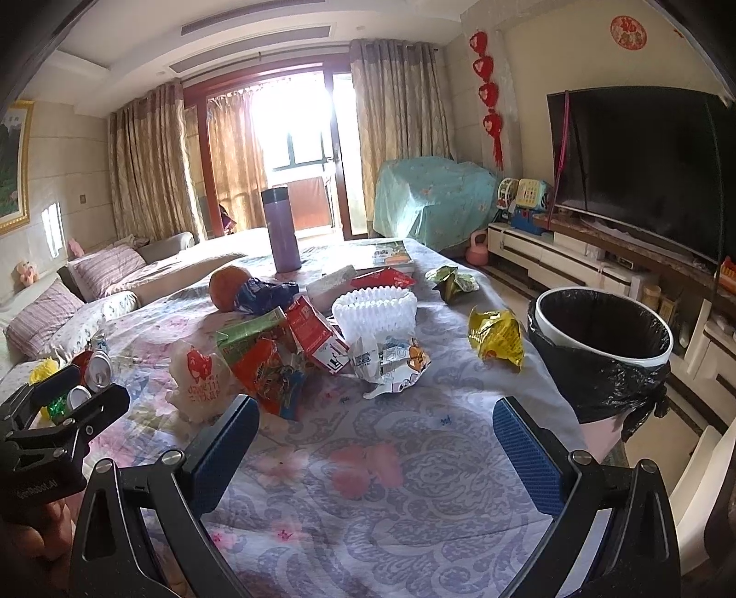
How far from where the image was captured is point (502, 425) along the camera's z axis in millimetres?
97

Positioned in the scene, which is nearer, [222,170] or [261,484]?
[261,484]

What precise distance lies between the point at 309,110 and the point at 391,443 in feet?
12.62

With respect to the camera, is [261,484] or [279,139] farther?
[279,139]

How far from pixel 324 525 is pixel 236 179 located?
3.82 m

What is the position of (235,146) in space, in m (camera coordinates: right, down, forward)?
(-1.751, -2.130, 2.803)

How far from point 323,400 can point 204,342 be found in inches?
9.82

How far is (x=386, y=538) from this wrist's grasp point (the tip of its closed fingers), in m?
0.10

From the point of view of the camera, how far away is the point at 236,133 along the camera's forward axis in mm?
2722

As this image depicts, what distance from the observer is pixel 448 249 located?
6.190ft

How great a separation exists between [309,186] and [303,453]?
3725mm

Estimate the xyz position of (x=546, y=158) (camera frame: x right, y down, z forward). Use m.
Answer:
(1.111, -1.012, 1.382)

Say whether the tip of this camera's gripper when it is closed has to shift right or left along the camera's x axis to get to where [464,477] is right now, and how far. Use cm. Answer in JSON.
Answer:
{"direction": "right", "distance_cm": 6.0}

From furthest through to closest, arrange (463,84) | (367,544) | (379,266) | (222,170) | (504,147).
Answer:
1. (222,170)
2. (463,84)
3. (504,147)
4. (379,266)
5. (367,544)

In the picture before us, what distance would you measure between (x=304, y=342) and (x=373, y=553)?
0.642 feet

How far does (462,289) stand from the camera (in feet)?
1.20

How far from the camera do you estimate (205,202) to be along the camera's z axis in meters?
2.23

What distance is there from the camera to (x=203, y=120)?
180.7 centimetres

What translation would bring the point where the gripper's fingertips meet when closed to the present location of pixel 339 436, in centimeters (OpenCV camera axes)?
(-2.9, 6.0, 8.4)

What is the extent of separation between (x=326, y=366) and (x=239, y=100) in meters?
3.69

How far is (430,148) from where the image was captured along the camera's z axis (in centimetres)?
232.2

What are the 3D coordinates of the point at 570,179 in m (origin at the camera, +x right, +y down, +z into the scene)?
(1.055, -0.732, 1.131)

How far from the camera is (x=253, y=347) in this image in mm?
272

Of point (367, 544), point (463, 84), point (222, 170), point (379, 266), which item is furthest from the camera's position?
point (222, 170)

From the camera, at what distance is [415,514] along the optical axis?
0.15 metres

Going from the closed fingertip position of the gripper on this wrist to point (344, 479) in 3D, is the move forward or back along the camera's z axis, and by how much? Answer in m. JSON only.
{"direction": "forward", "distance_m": 0.045}

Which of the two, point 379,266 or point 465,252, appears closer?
point 379,266
